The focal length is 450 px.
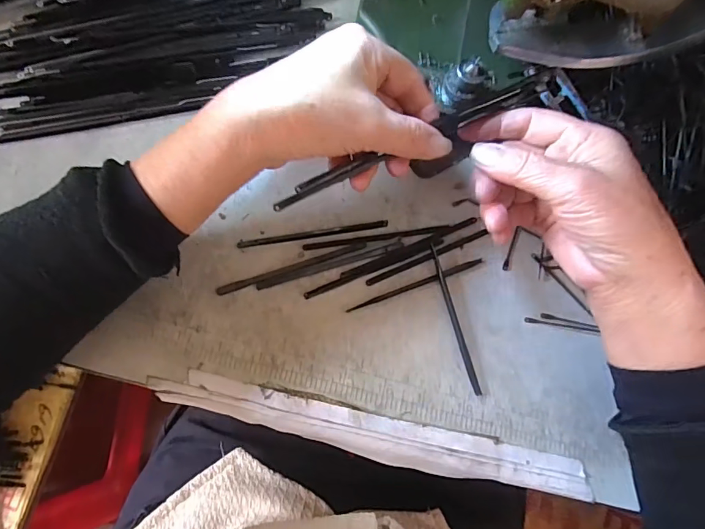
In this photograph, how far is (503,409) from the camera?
291 mm

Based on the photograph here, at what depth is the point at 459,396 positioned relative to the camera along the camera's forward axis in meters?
0.289

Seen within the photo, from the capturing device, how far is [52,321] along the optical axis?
20.9 centimetres

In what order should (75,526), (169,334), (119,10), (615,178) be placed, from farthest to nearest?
1. (75,526)
2. (119,10)
3. (169,334)
4. (615,178)

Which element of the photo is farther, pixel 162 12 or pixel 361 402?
pixel 162 12

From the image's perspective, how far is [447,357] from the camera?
0.961 feet

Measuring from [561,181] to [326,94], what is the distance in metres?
0.128

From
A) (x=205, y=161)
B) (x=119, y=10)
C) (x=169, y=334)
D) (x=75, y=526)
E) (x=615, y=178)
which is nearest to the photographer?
(x=205, y=161)

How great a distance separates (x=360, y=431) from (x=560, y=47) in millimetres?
234

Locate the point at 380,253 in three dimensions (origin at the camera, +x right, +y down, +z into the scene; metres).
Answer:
(0.017, -0.007, 0.300)

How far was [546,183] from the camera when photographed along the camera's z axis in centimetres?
24.7

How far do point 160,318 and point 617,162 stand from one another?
0.883 feet

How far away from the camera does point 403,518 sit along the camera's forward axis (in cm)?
36.3

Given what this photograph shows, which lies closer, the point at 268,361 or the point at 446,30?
the point at 268,361

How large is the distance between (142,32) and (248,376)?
9.61 inches

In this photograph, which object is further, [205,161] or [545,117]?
[545,117]

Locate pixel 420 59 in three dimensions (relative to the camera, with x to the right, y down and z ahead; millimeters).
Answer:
(45, -140, 316)

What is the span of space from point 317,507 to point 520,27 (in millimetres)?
339

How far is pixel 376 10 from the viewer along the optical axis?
32.2cm

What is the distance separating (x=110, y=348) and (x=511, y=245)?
265mm

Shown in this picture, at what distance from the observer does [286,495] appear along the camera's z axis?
1.116ft

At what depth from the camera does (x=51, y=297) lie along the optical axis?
197mm

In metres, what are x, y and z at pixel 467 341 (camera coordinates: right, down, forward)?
(0.072, 0.049, 0.297)
